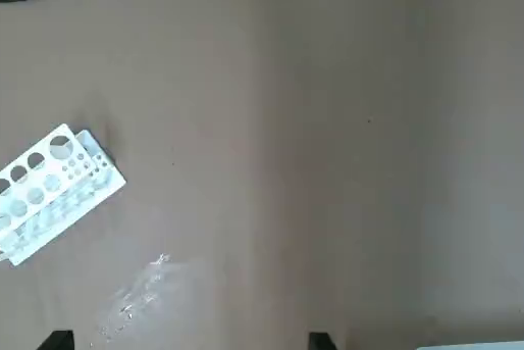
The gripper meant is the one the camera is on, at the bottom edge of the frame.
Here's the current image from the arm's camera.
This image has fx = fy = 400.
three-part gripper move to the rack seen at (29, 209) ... 0.24 m left, 0.01 m up, 0.35 m forward
